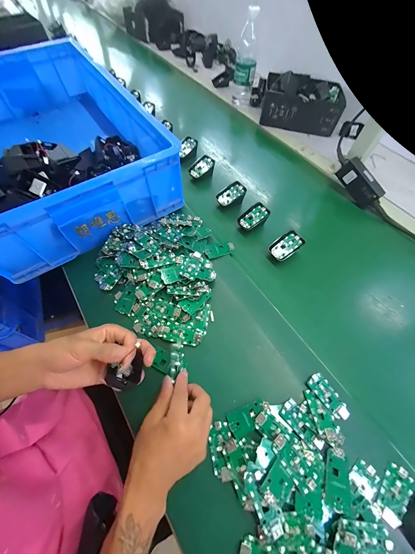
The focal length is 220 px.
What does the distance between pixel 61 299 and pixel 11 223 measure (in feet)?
1.742

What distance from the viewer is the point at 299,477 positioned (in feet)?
0.903

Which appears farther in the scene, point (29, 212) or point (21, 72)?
point (21, 72)

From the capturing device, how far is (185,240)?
0.440 metres

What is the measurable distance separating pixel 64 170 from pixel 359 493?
713mm

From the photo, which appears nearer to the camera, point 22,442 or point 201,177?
point 22,442

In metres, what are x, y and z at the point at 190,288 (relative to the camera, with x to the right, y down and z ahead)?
(-0.031, 0.020, 0.393)

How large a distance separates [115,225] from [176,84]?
5.135 feet

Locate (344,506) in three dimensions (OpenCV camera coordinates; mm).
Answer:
(167, 280, 268)

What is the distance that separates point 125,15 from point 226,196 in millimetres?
1454

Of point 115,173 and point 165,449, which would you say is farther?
point 115,173

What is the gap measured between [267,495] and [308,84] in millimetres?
1047

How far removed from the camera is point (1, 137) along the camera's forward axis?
26.52 inches

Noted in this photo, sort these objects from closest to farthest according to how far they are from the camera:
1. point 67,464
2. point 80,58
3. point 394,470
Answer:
point 394,470, point 67,464, point 80,58

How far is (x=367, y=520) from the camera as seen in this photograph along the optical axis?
267 mm

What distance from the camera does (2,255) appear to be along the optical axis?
36.2 cm

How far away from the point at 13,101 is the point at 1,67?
3.58 inches

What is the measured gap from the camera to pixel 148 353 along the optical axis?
0.297 m

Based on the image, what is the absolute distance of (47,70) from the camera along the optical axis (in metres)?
0.678

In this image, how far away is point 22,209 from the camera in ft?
1.067

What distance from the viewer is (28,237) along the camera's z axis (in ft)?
1.196

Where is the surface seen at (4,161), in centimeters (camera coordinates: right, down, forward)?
(-41.2, -23.5, 44.6)

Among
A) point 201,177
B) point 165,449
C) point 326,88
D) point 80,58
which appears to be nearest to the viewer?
point 165,449
